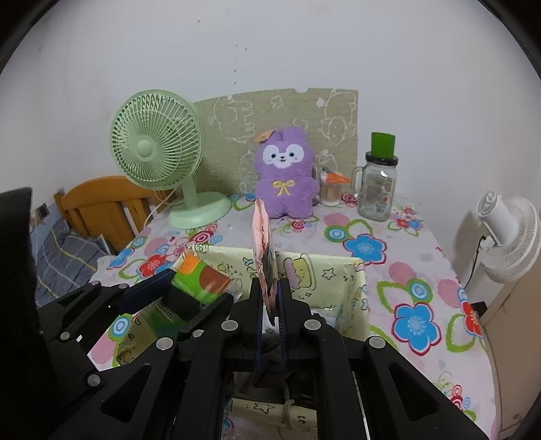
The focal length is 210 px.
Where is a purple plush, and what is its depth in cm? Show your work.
Pixel: (286, 187)
Edge pixels: (258, 174), (311, 171)
Apparent size = sqrt((311 - 258)**2 + (174 - 171)**2) = 53 px
Actual size ~ 11.7 cm
Distance = focal length * actual size / apparent size = 210 * 11.7 / 53 = 46.4 cm
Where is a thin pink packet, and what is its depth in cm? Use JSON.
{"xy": [262, 234], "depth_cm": 11.2}
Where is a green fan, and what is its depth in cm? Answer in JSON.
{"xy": [156, 133], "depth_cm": 30.5}
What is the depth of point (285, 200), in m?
0.430
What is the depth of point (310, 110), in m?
0.441
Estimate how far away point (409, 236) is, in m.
0.357
